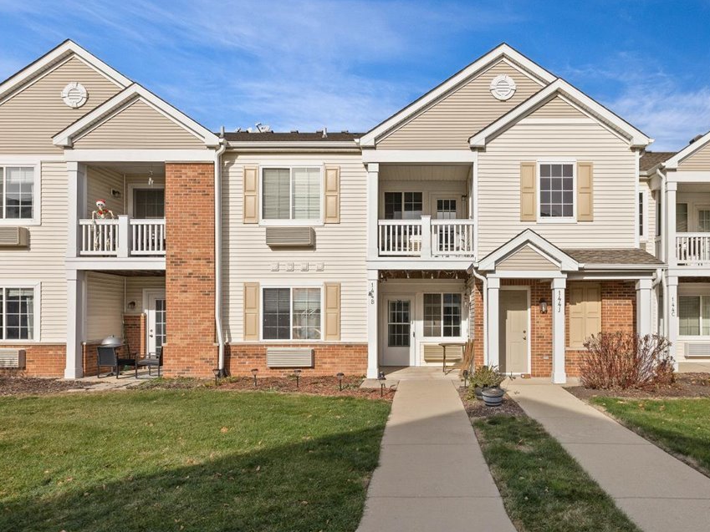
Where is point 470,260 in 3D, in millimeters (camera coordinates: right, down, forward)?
(3106, -144, 13118)

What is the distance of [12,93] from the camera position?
612 inches

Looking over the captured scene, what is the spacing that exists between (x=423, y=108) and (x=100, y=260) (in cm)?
961

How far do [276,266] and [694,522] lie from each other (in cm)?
1183

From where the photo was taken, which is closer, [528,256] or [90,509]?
[90,509]

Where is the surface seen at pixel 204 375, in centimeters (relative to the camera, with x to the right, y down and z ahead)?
(-399, 297, 1384)

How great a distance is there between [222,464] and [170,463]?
0.64m

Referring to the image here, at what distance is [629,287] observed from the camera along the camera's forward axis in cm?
1263

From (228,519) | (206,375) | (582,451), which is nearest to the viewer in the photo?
(228,519)

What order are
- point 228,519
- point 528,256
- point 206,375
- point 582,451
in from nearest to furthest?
point 228,519
point 582,451
point 528,256
point 206,375

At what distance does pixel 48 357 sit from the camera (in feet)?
48.9

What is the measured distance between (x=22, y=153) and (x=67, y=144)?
190 centimetres

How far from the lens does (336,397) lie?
10.8 metres

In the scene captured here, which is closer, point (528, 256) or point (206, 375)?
point (528, 256)

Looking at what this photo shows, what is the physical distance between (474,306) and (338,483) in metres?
8.33

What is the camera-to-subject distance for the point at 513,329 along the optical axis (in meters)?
13.2

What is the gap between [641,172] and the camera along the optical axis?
49.1 ft

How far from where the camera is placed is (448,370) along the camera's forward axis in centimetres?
1430

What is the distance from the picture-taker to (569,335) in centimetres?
1301

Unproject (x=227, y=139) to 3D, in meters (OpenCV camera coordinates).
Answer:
(-3.89, -3.91, 16.29)

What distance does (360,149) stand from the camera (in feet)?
46.8

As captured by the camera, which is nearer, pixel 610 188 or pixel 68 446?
pixel 68 446

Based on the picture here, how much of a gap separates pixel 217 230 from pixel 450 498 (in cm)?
1082
